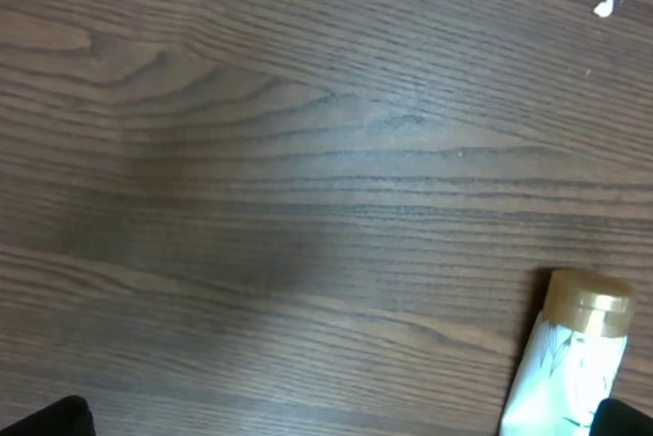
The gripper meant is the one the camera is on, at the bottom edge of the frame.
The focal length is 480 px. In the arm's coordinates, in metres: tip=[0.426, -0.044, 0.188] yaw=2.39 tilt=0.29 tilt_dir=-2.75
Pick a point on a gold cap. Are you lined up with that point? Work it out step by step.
Gold cap: at (589, 302)
Where the gripper would land: (291, 253)
Gap right in the image: about 0.167 m
Gap up in the image: about -0.022 m
Image right, in the arm's axes = (cos(yaw), sin(yaw)) = (cos(2.39), sin(2.39)) = (-0.731, 0.683)
Image up, in the arm's axes = (-sin(yaw), cos(yaw)) = (-0.683, -0.731)
Move = gap right * image right + gap up * image up = 0.167 * (-0.731, 0.683) + (-0.022) * (-0.683, -0.731) = (-0.107, 0.130) m
New position = tip + move = (0.426, -0.044) + (-0.107, 0.130) = (0.319, 0.086) m
Length of the move = sqrt((-0.107)^2 + 0.130^2) = 0.168 m
Lined up (within 0.02 m)? 0.168 >= 0.02, so no
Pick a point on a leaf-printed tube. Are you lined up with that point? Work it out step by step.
Leaf-printed tube: at (576, 344)
Where the gripper would land: (291, 253)
Gap right in the image: about 0.163 m
Gap up in the image: about -0.048 m
Image right, in the arm's axes = (cos(yaw), sin(yaw)) = (cos(2.39), sin(2.39)) = (-0.731, 0.683)
Image up, in the arm's axes = (-sin(yaw), cos(yaw)) = (-0.683, -0.731)
Move = gap right * image right + gap up * image up = 0.163 * (-0.731, 0.683) + (-0.048) * (-0.683, -0.731) = (-0.086, 0.146) m
New position = tip + move = (0.426, -0.044) + (-0.086, 0.146) = (0.340, 0.102) m
Length of the move = sqrt((-0.086)^2 + 0.146^2) = 0.169 m
Lined up (within 0.02 m)? 0.169 >= 0.02, so no
